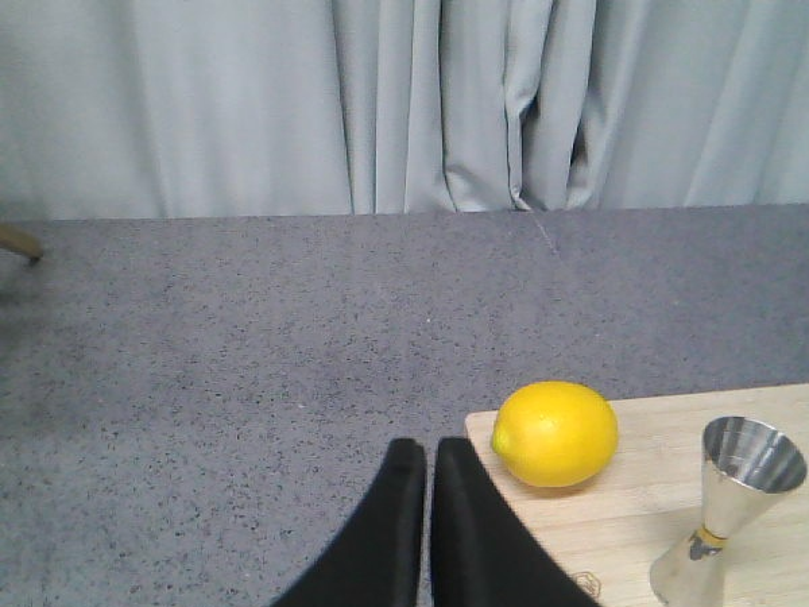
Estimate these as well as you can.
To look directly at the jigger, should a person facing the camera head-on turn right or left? left
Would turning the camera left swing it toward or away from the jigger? away from
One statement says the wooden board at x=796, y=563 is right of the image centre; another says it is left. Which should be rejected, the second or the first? the second
